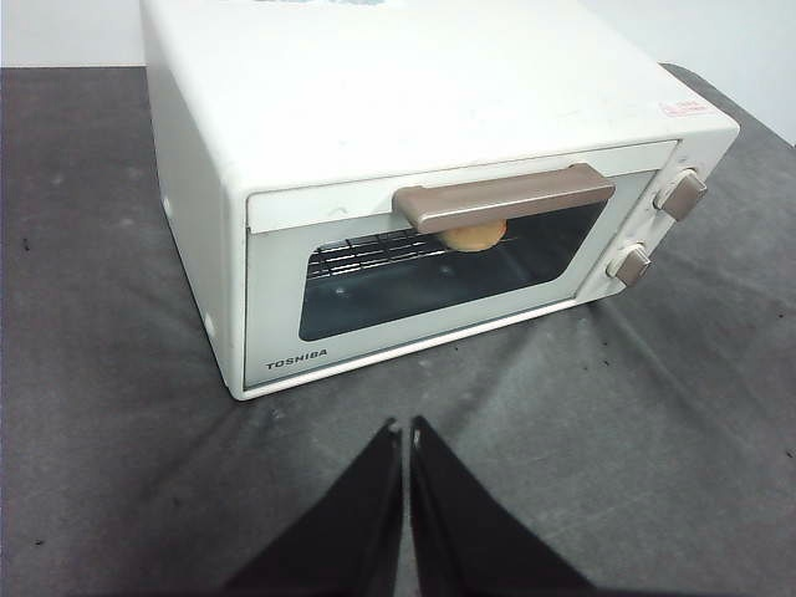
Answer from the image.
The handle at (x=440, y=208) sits 17 cm from the gripper's fingertips.
